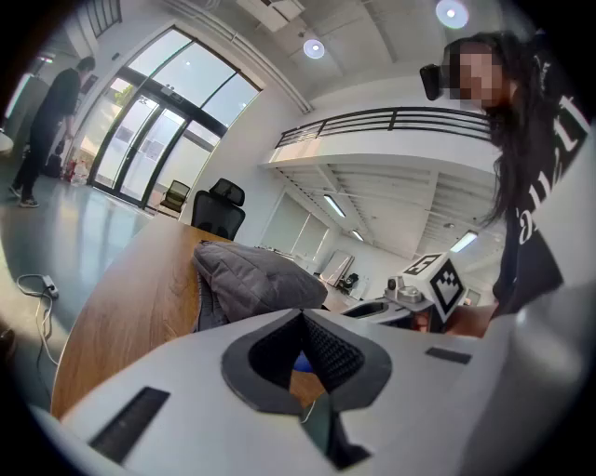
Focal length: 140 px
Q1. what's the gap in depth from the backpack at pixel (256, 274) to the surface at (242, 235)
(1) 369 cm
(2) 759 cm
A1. (1)

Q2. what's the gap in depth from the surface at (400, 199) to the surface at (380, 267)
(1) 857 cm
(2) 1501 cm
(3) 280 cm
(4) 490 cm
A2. (3)

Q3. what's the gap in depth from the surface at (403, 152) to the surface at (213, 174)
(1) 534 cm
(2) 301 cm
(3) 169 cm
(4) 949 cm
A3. (3)

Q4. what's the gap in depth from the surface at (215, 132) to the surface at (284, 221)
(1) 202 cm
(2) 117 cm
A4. (1)

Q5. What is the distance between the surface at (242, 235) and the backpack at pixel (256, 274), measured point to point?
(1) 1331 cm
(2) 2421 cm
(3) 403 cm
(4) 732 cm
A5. (3)

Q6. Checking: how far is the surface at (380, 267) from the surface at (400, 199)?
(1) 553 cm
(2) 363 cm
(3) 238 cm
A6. (2)

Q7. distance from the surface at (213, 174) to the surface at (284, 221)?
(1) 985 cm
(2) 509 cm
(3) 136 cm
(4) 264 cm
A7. (4)

